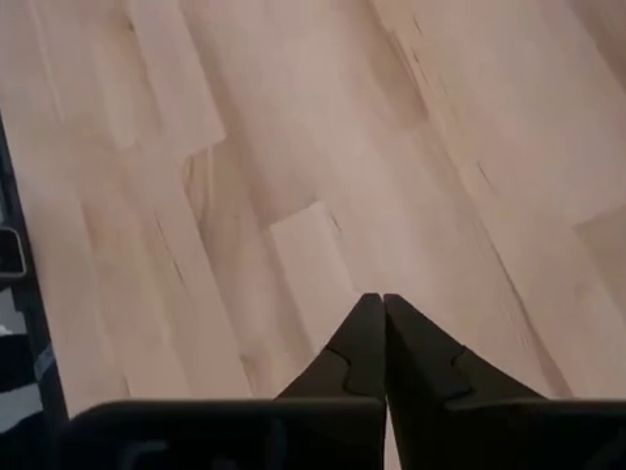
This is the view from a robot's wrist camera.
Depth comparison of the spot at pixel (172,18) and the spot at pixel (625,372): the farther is the spot at pixel (172,18).
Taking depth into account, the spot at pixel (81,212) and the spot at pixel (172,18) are 177 millimetres apart.
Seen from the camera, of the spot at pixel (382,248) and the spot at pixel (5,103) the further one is the spot at pixel (5,103).
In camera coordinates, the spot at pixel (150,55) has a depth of 365 millimetres.
